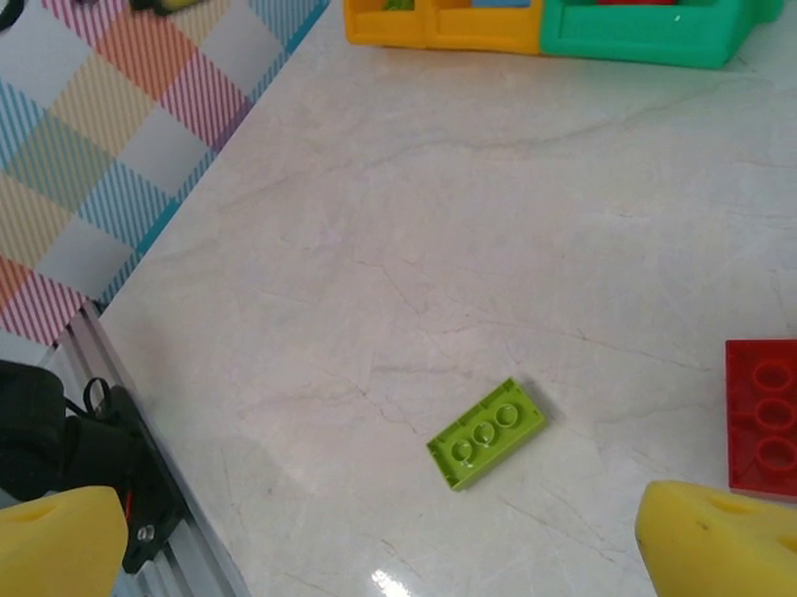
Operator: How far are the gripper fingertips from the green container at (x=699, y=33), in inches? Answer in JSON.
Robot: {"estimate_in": 12.8}
